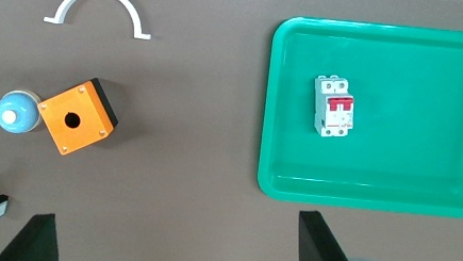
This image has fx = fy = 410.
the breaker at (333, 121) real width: 51 millimetres
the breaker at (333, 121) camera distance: 535 millimetres
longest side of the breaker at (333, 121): 83 millimetres
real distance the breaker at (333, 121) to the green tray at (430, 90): 169 millimetres
